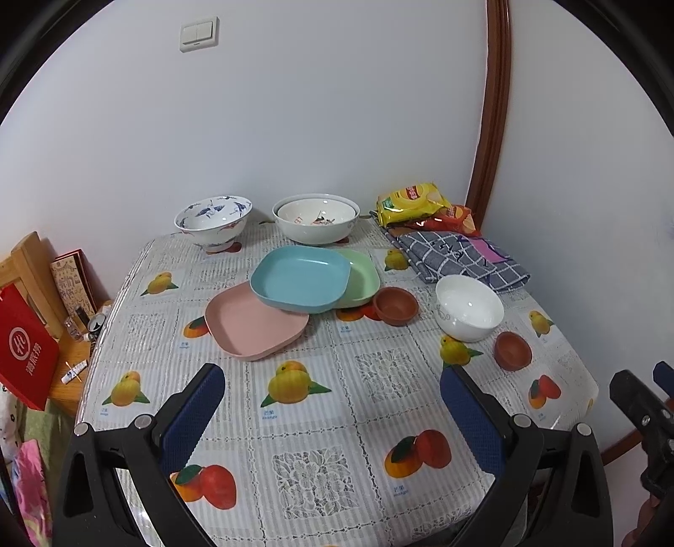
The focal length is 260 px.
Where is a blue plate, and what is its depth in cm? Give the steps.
Pixel: (295, 278)
Opposite edges: (252, 273), (347, 284)
Span in pixels = √((347 - 252)² + (284 - 273)²) = 96 px
Real span ≈ 14.5 cm
Distance = focal length · real span / span in pixels = 260 · 14.5 / 96 = 39.3 cm
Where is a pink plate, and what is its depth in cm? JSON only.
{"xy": [247, 327], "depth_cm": 37.2}
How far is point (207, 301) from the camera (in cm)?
41.0
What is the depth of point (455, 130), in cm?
59.4
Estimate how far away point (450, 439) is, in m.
0.256
